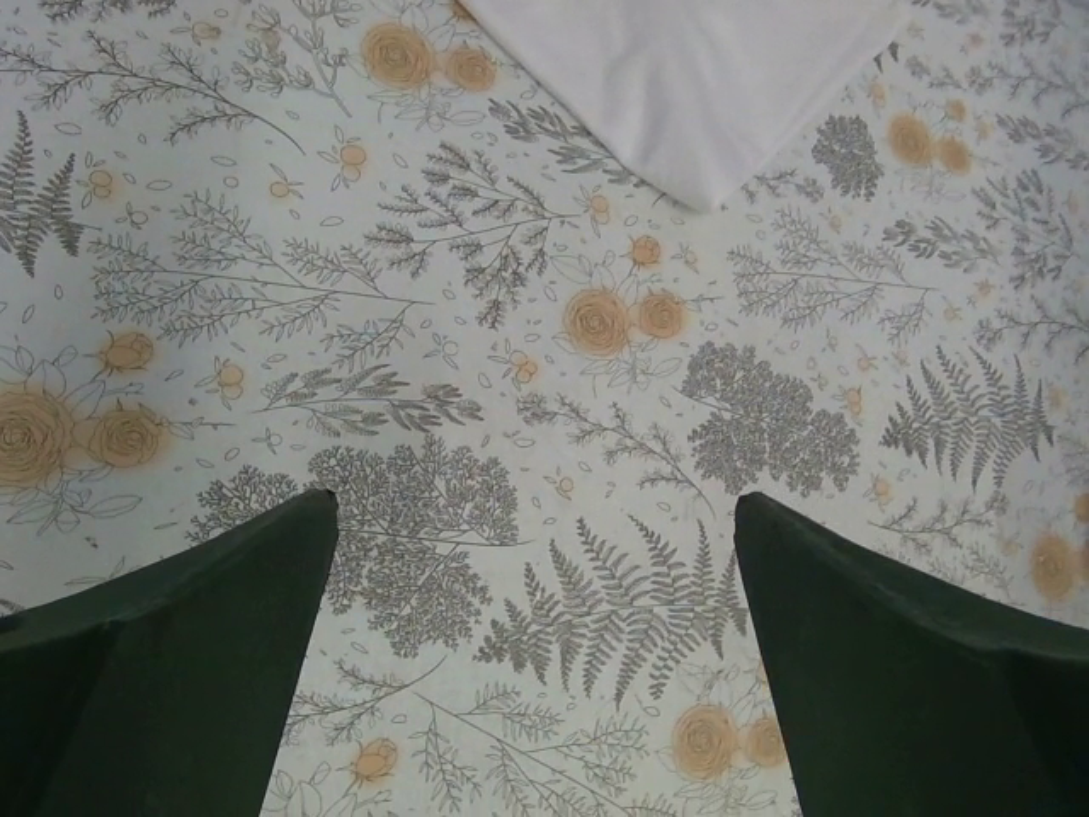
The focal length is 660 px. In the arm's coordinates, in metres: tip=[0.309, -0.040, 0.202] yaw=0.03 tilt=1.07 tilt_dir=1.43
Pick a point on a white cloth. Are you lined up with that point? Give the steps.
White cloth: at (693, 89)
Spot straight below the gripper: (421, 517)
Gap right in the picture ≈ 0.150 m
Gap up in the picture ≈ 0.254 m
Picture right, in the arm's axes = (cos(yaw), sin(yaw)) = (cos(0.03), sin(0.03)) = (1.000, 0.030)
Picture up, in the arm's axes = (-sin(yaw), cos(yaw)) = (-0.030, 1.000)
Move = gap right × picture right + gap up × picture up = 0.150 × (1.000, 0.030) + 0.254 × (-0.030, 1.000) = (0.142, 0.259) m
Target = tip + move = (0.309, -0.040) + (0.142, 0.259) = (0.451, 0.219) m
Distance to move = √(0.142² + 0.259²) = 0.295 m
Lined up (within 0.02 m)? 0.295 ≥ 0.02, so no
